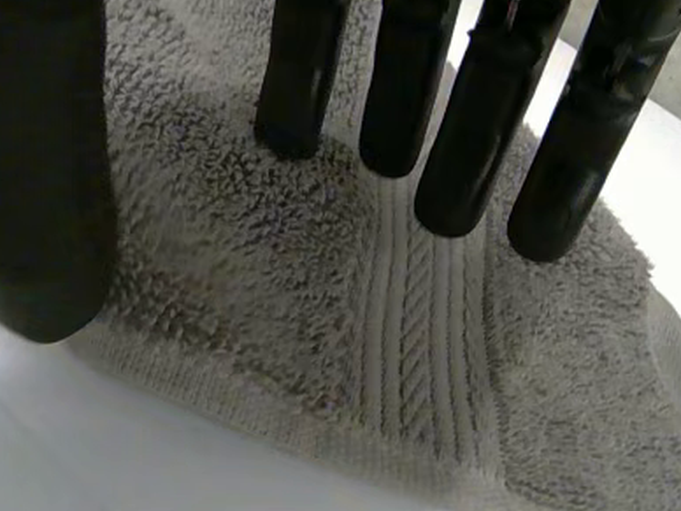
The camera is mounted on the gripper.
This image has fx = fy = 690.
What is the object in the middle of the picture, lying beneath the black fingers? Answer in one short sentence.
It is a grey towel with a ribbed, braided-looking band.
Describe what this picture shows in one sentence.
A black robotic hand with its fingers extended hovers over a grey terry towel lying on a smooth white surface.
Is the spot at pixel x=458, y=420 or the spot at pixel x=37, y=460 the nearer one?
the spot at pixel x=37, y=460
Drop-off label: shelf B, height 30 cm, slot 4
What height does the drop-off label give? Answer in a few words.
30 cm
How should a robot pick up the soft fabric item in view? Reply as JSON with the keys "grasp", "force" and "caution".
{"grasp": "pinch a fold or an edge of the fabric between the thumb and fingers", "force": "light but firm enough that it does not slip", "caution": "lift slowly so the loops do not snag and the cloth does not bunch up"}
